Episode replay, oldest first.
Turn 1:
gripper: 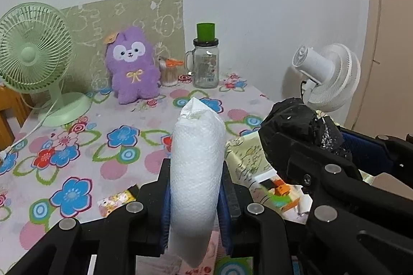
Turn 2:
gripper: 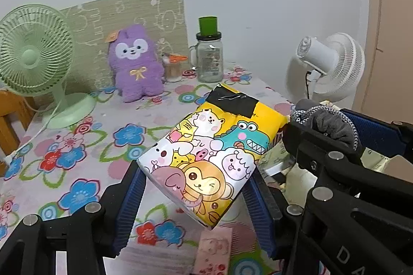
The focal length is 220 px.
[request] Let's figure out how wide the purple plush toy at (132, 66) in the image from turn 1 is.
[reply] 14.1cm
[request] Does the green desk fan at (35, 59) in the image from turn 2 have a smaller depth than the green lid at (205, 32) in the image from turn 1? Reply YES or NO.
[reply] YES
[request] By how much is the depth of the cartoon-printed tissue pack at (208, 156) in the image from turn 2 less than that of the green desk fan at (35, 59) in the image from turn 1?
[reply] 27.5cm
